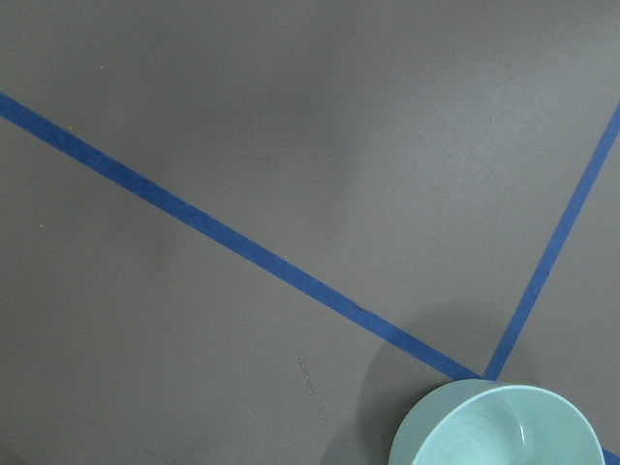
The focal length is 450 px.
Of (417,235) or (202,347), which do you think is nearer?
(202,347)

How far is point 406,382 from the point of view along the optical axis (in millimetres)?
266

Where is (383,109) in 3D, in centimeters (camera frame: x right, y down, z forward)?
(4.3, -7.3, 26.2)

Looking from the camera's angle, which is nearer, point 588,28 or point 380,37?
point 380,37

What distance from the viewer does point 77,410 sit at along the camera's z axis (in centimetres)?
23.1

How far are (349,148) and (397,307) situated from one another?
97 millimetres

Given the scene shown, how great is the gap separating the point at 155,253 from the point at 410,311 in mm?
148

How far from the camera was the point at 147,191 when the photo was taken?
0.238 meters

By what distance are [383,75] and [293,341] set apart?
0.162 meters

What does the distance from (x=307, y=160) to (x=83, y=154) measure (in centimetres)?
11.7

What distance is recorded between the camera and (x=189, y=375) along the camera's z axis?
242mm

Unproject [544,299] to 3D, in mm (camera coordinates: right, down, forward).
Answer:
(148, 41, 283)

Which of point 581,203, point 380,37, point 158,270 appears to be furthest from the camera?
point 581,203

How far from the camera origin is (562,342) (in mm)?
286

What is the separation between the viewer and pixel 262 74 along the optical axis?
249mm

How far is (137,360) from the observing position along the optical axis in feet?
0.779

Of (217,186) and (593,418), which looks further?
(593,418)

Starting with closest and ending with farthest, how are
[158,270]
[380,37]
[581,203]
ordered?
1. [158,270]
2. [380,37]
3. [581,203]

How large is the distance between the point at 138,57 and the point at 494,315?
252 mm

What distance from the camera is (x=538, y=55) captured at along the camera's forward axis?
28.2cm

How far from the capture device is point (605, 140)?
0.291 m

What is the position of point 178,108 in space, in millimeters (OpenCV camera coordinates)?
(-70, -67, 241)

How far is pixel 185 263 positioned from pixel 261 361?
0.224 ft
